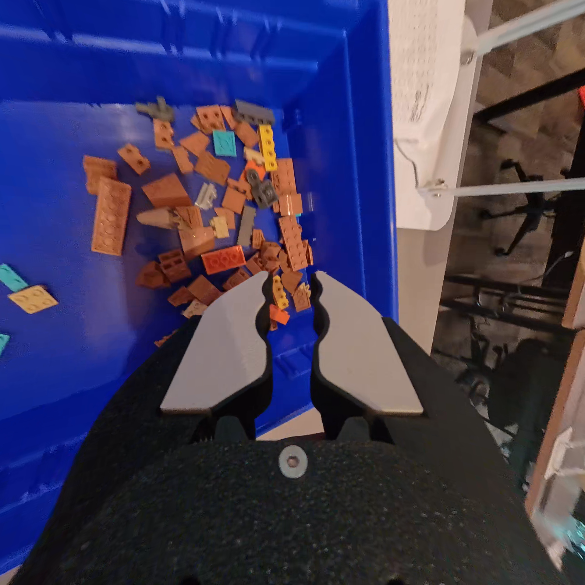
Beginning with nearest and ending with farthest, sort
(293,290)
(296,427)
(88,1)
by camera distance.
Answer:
1. (88,1)
2. (293,290)
3. (296,427)

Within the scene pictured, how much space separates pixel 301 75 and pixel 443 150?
212mm

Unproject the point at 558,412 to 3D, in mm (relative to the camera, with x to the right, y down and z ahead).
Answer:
(1113, 501, 1026)

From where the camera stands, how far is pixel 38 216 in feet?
0.50

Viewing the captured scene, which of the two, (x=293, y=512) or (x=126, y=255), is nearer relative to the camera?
(x=293, y=512)

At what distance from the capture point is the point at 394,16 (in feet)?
0.66

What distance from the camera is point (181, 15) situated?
111 mm

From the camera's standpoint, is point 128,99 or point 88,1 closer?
point 88,1

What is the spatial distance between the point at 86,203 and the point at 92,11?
0.10 m

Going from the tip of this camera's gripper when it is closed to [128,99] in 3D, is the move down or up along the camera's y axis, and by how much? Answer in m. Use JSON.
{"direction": "up", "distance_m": 0.113}

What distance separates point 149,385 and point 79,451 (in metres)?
0.02

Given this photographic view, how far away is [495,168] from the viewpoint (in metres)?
1.70

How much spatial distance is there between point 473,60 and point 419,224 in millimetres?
189

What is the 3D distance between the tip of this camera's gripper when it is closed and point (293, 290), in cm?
9.1

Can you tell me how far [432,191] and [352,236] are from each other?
16.0cm

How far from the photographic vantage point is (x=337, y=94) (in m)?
0.15

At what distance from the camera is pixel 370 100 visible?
138 mm

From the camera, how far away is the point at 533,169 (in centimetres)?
192.1

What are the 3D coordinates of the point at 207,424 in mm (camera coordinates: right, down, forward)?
(-22, 34, 62)

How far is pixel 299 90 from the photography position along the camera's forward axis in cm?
18.2

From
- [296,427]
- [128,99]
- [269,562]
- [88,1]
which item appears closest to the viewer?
[269,562]

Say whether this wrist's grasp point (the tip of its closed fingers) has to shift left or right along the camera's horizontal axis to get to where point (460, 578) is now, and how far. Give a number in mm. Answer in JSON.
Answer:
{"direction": "right", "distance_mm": 26}

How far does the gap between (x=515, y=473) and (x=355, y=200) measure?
1755 millimetres

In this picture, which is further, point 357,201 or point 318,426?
point 318,426

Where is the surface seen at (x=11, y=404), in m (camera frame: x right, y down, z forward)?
(-0.187, 0.074, 0.163)

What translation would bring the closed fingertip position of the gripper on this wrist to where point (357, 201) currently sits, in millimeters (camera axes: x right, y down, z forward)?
(44, -52, 22)

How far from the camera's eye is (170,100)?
0.536 ft
